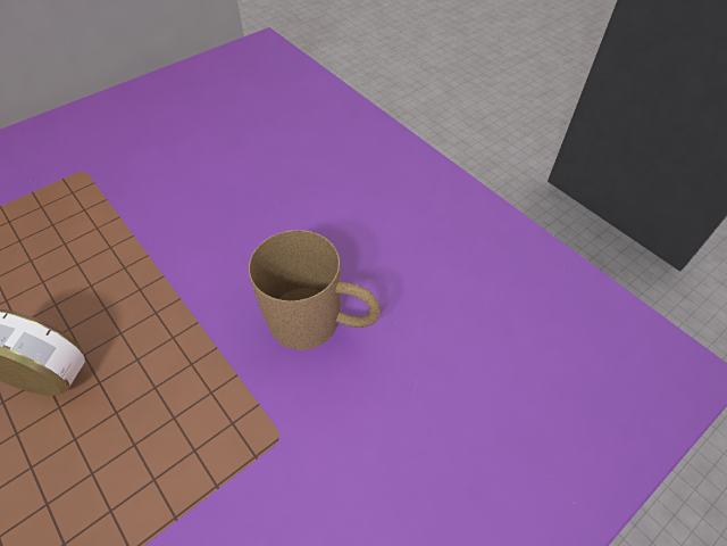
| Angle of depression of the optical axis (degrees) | 53 deg |
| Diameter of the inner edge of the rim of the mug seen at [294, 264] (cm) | 7.2 cm |
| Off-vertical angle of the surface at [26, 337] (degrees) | 57 deg |
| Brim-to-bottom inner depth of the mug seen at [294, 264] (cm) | 8.0 cm |
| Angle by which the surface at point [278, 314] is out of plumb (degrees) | 1 deg |
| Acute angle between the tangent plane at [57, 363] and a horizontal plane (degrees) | 73 deg |
